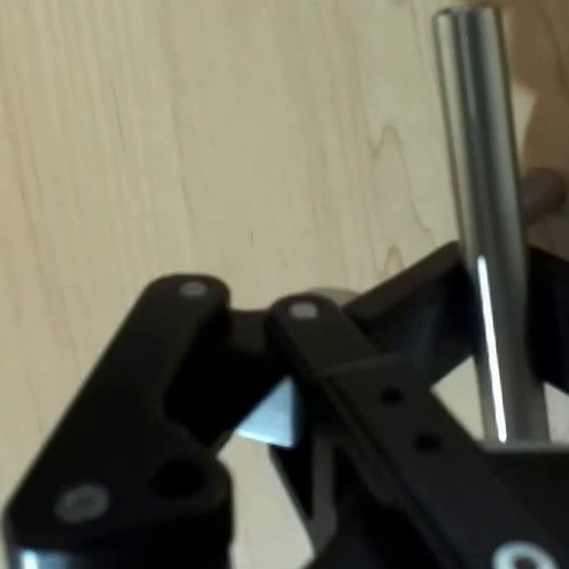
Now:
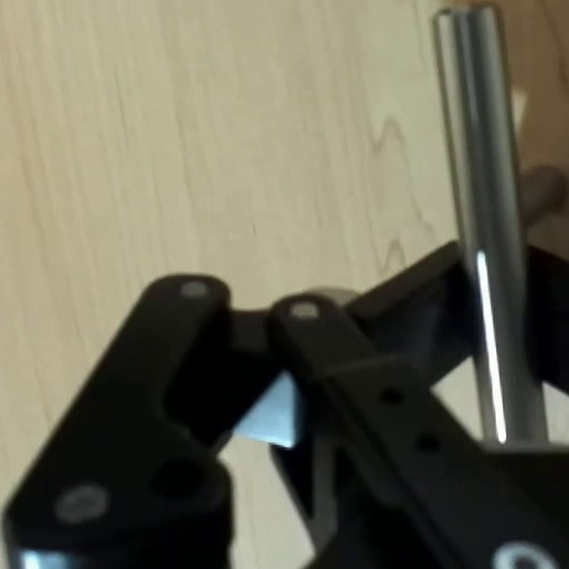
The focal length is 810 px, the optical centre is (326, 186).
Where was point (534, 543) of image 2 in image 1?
on the gripper
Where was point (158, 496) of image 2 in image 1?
on the gripper
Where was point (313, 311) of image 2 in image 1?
on the gripper
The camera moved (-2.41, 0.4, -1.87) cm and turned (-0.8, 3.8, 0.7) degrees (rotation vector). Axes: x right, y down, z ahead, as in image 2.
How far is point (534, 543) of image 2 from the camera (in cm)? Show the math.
Match in image 1: it moves with the camera, so can't triangulate
Depth ≈ 7.1 cm
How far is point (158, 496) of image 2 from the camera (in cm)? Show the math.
Match in image 1: it moves with the camera, so can't triangulate
Depth ≈ 8.7 cm
